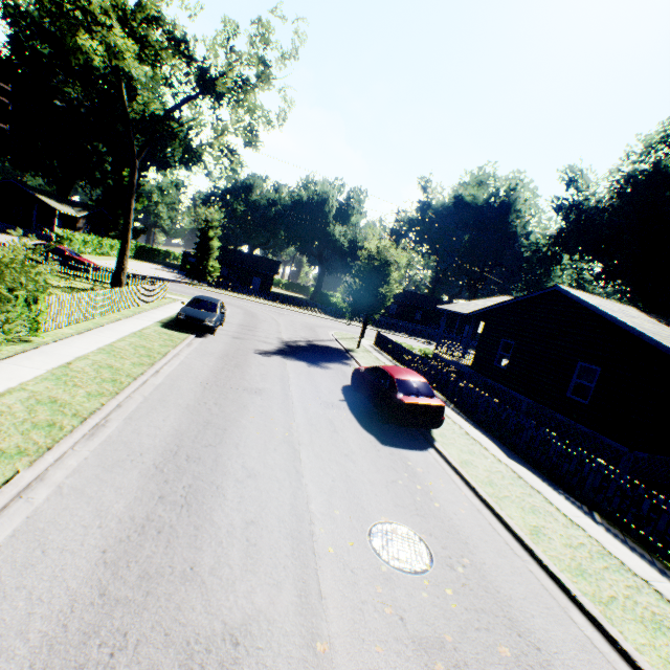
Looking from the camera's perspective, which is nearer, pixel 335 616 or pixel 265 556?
pixel 335 616

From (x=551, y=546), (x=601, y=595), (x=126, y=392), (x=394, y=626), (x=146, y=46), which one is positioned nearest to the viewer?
(x=394, y=626)

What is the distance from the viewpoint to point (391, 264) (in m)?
22.3

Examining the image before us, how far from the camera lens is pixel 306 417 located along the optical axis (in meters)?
10.1

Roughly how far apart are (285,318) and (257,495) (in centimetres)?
2511

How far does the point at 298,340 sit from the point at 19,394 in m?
15.4

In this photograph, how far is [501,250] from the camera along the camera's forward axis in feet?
228

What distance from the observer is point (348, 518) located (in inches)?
242

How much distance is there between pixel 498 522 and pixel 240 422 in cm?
647

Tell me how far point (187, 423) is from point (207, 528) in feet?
11.2

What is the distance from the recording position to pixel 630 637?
502 cm

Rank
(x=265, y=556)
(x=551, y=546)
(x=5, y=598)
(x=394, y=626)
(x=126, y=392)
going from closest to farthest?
(x=5, y=598)
(x=394, y=626)
(x=265, y=556)
(x=551, y=546)
(x=126, y=392)

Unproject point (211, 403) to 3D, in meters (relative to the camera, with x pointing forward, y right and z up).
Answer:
(9.42, -3.46, -1.93)

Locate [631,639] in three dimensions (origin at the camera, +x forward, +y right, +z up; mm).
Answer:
(4984, 4416, -4525)

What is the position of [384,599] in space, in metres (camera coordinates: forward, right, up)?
(4.69, 0.70, -3.70)

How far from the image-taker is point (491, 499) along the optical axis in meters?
7.94

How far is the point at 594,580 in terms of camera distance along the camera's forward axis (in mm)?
6059

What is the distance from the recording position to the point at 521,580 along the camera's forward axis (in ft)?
18.9

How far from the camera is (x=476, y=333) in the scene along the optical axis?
2498 inches

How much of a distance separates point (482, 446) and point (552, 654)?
7047 mm

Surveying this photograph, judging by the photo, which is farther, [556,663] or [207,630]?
[556,663]

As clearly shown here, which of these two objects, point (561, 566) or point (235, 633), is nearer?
point (235, 633)

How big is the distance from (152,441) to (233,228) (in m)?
73.9
